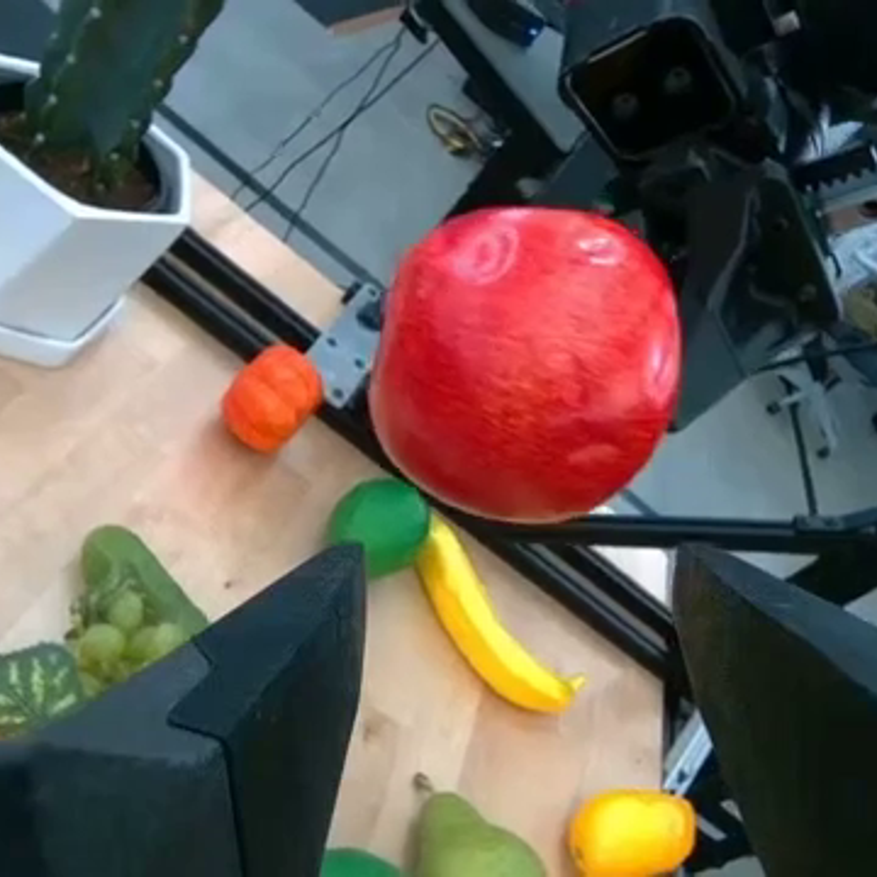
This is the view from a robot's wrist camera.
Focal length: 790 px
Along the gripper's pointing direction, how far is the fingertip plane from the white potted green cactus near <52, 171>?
Something like 36.7 cm.
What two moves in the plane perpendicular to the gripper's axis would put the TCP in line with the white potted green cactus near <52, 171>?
It's 23.1 cm left and 5.0 cm up.
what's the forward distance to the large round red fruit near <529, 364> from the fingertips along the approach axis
6.5 cm or so.
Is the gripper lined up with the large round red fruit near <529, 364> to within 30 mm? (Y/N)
Y
